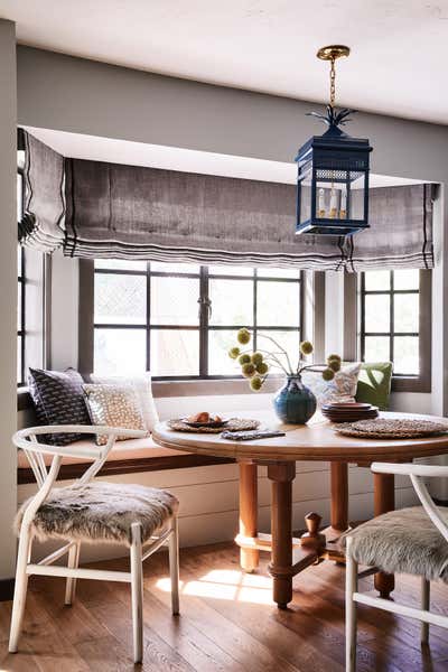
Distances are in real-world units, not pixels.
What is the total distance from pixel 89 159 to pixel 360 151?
1826 millimetres

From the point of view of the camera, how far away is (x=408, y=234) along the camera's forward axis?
4.62 meters

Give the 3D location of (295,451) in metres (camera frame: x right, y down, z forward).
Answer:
(0.26, 0.43, 2.43)

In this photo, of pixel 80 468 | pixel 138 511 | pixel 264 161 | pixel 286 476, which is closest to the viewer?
pixel 138 511

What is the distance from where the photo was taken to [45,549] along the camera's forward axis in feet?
10.8

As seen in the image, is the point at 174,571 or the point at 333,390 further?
the point at 333,390

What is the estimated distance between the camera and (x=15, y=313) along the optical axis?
3.11 metres

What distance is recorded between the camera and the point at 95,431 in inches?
108

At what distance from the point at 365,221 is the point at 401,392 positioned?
2.14m

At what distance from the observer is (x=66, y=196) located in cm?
397

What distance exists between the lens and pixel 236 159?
156 inches

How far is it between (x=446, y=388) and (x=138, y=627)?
2.82 metres

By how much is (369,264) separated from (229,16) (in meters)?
2.26

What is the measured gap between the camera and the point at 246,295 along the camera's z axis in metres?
4.71

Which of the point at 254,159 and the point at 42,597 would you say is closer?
the point at 42,597

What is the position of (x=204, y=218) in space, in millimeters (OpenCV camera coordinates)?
(-131, -783, 4383)

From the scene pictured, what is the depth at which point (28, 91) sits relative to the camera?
3.33 m

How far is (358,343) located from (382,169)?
1.29 meters

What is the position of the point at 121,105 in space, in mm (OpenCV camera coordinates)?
(-557, -1250, 3561)

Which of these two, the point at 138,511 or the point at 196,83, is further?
the point at 196,83

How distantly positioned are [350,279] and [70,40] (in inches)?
101

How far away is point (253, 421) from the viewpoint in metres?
2.97

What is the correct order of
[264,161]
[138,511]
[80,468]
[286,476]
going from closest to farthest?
1. [138,511]
2. [286,476]
3. [80,468]
4. [264,161]
